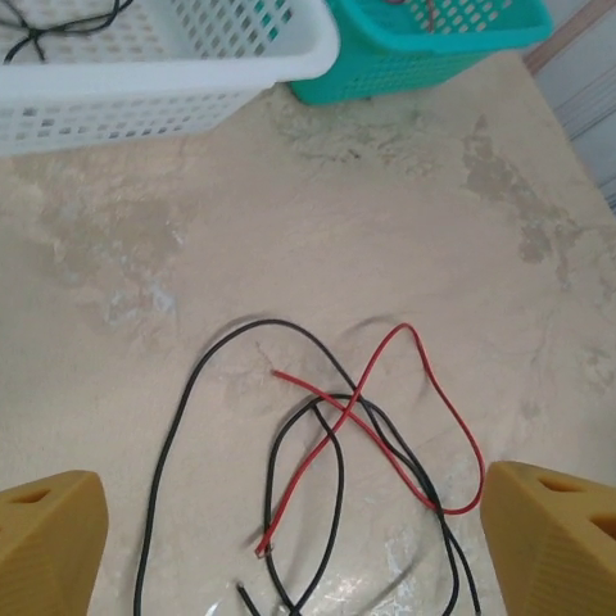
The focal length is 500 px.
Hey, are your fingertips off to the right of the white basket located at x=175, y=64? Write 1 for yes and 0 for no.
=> 1
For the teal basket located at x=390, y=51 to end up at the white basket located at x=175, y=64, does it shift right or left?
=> Left.
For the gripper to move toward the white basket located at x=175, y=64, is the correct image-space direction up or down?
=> Up.
